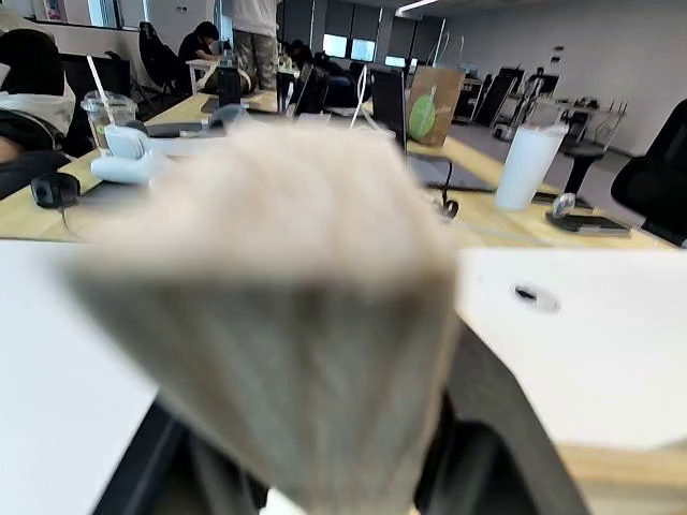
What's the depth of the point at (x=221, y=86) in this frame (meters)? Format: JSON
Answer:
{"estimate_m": 1.120}
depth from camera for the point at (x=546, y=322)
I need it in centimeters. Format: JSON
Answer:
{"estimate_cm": 38.3}
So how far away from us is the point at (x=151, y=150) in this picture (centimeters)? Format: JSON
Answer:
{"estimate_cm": 50.3}
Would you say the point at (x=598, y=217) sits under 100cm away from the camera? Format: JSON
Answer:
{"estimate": true}
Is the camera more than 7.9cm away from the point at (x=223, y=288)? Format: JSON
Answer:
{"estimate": false}
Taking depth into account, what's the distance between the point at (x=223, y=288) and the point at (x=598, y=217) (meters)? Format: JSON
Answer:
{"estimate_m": 0.874}
